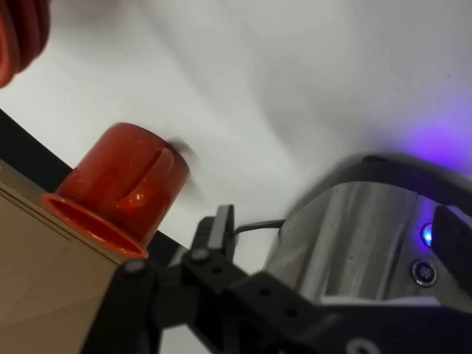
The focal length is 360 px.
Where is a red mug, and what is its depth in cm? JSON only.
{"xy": [113, 198], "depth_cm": 26.0}
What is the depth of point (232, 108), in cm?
22.1
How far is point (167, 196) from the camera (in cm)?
29.2
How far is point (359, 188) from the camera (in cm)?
17.8
